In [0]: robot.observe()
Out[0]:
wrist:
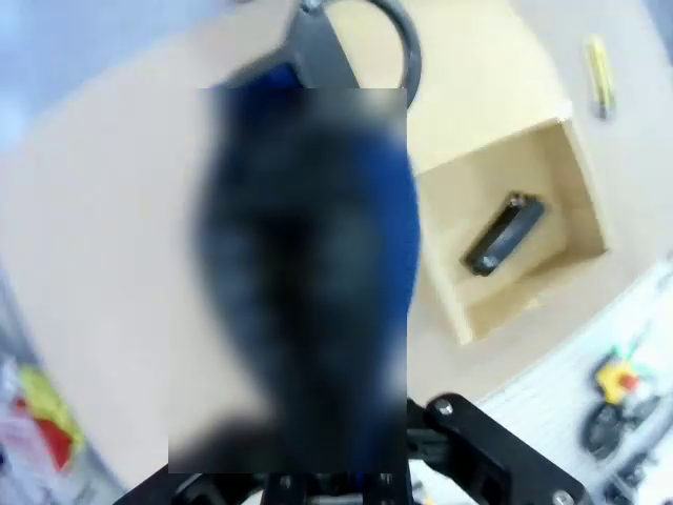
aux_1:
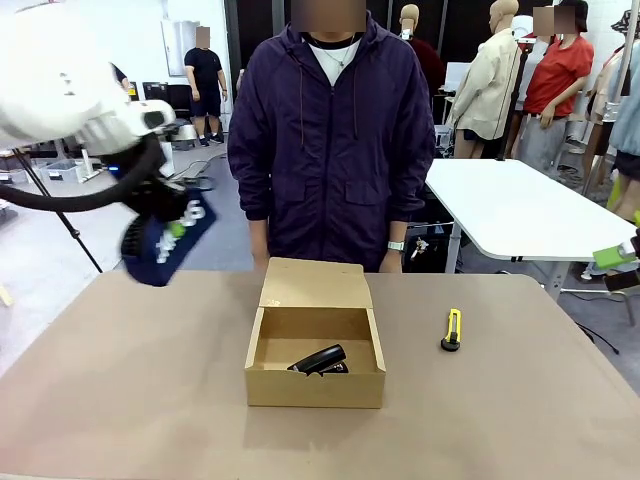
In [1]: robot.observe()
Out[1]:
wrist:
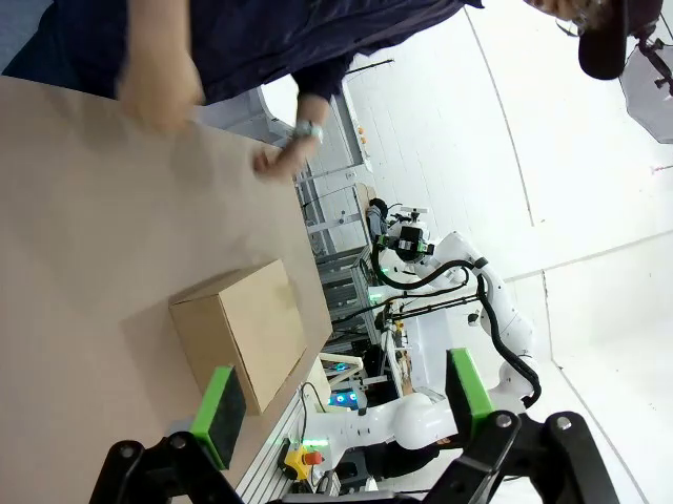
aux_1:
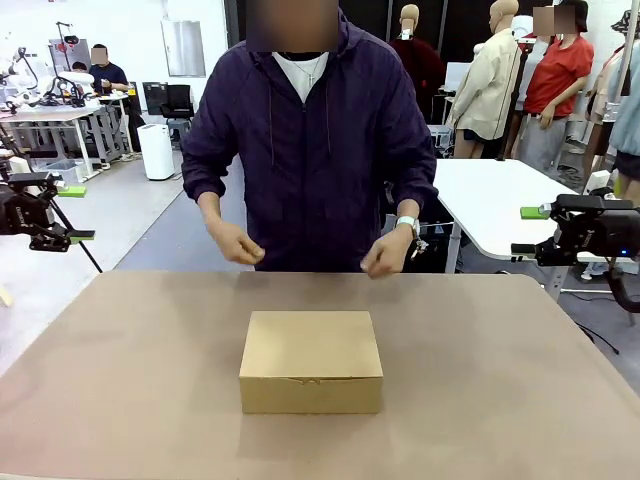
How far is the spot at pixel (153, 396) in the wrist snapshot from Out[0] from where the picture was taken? 413 mm
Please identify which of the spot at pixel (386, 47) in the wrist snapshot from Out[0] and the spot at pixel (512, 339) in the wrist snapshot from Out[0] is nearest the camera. the spot at pixel (386, 47) in the wrist snapshot from Out[0]
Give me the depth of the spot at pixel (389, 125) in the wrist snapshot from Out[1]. 4098 mm
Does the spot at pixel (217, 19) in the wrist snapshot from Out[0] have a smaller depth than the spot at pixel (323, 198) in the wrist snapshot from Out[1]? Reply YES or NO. YES
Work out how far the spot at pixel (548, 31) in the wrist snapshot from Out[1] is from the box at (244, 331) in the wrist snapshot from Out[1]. 4834 mm
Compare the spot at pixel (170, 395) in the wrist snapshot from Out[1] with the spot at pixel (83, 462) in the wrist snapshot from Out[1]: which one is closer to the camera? the spot at pixel (83, 462) in the wrist snapshot from Out[1]
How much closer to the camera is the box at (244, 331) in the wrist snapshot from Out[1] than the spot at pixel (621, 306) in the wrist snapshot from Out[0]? 156 mm
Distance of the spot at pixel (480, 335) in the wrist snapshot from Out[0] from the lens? 377 mm
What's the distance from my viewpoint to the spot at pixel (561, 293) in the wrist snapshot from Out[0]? 486 mm
